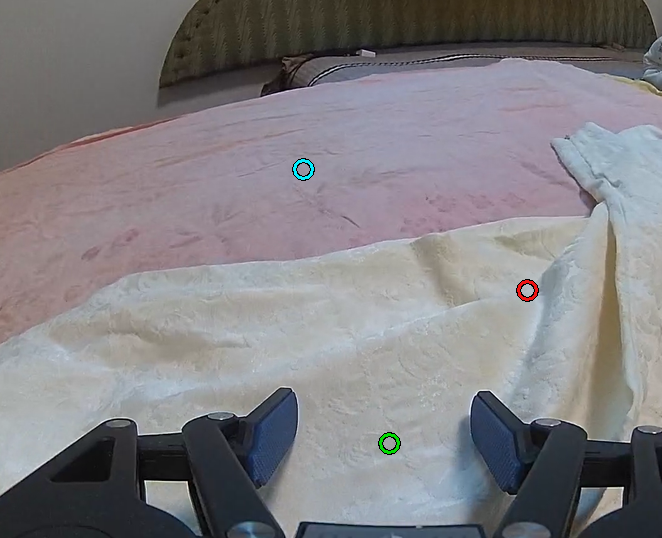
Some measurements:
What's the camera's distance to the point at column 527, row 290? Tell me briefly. Looks like 8.9 in.
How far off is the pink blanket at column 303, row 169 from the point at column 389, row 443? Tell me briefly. Just about 12.3 in.
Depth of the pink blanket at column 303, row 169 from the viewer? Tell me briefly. I'd say 17.0 in.
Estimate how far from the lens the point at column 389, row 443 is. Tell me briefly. About 6.6 in.
